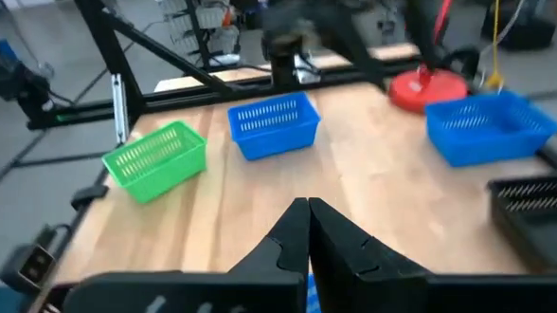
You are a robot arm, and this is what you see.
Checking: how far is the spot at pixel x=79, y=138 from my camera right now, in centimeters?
237.2cm.

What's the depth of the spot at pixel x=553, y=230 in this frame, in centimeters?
36.2cm.

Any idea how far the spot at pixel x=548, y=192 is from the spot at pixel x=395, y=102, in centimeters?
30.3cm.

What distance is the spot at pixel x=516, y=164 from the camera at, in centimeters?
45.8cm.

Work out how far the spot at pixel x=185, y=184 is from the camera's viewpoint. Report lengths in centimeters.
52.0cm.

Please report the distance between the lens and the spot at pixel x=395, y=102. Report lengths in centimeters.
61.5cm.

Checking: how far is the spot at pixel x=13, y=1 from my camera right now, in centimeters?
411.1cm.

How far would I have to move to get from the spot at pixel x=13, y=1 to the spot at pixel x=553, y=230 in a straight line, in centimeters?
584.2cm.

